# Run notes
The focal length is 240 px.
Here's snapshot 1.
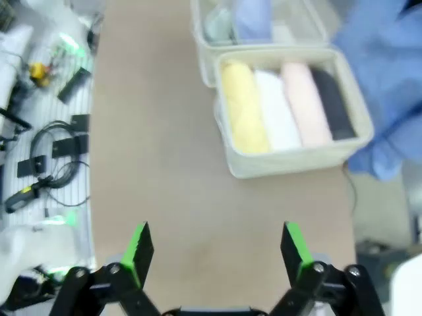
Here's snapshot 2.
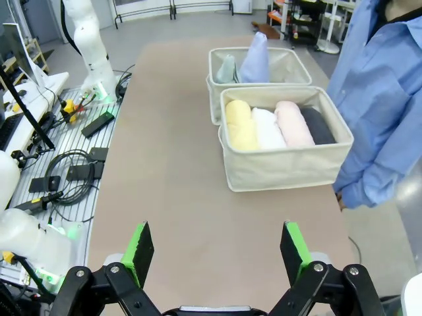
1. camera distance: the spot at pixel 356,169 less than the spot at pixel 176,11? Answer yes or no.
Yes
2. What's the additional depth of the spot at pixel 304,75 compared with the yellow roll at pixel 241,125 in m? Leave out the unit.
0.10
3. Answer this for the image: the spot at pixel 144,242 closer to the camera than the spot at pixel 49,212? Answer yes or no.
Yes
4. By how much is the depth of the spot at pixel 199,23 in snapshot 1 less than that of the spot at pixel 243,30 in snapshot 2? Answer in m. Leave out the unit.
2.68
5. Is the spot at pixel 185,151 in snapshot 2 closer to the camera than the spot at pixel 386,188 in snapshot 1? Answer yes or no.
Yes
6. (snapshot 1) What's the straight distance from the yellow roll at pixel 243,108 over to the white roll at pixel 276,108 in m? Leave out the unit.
0.07
